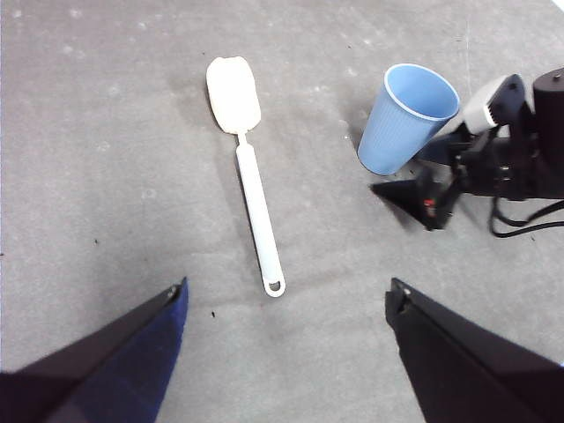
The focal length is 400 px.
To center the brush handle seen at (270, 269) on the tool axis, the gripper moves 0.016m left and 0.109m down.
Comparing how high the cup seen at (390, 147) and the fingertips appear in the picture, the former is higher.
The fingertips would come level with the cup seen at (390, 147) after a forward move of 0.324m.
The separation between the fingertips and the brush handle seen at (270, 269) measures 0.242m.
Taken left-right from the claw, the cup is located 0.113m right.
